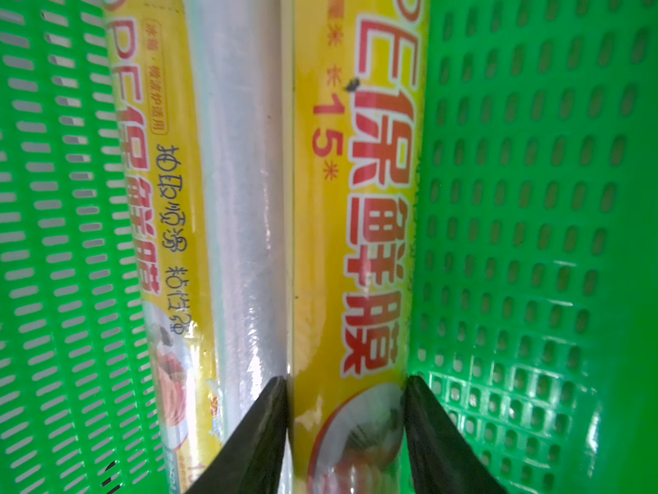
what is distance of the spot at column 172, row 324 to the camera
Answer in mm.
around 110 mm
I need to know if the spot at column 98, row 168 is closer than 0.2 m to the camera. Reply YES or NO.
YES
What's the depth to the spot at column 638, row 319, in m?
around 0.073 m
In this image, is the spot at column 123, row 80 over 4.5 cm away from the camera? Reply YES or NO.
YES
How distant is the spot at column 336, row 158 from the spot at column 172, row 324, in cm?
around 9.0 cm
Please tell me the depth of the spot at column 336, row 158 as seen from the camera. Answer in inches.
around 2.5 in
